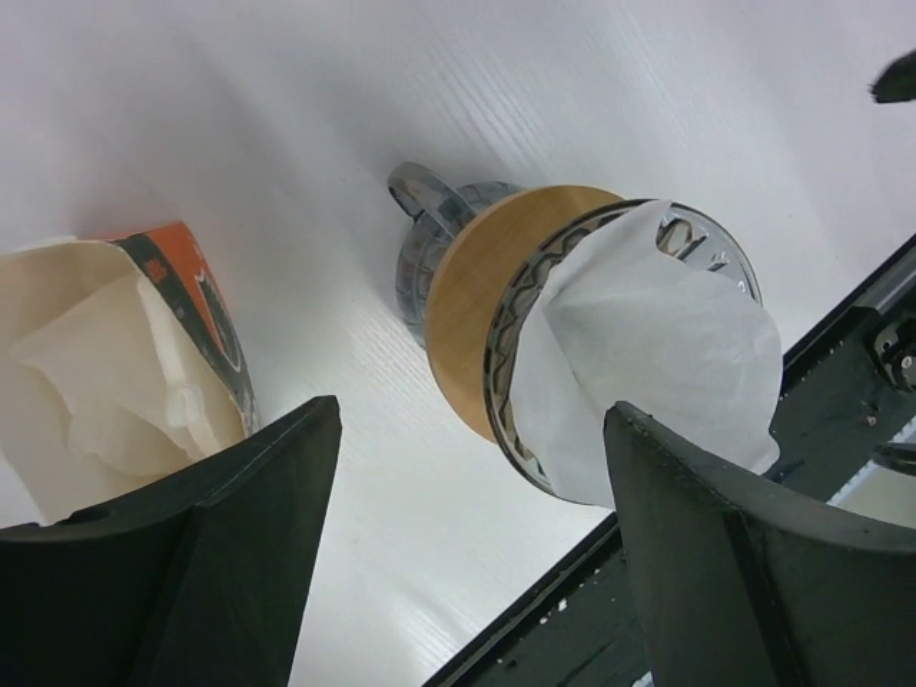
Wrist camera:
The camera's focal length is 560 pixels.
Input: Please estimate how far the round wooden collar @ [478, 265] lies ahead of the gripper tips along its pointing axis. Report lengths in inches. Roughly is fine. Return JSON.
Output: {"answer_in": 3}
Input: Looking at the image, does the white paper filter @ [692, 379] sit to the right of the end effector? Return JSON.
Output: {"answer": true}
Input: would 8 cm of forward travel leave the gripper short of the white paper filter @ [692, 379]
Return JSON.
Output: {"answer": false}
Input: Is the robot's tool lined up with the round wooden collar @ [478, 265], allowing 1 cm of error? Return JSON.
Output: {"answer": false}
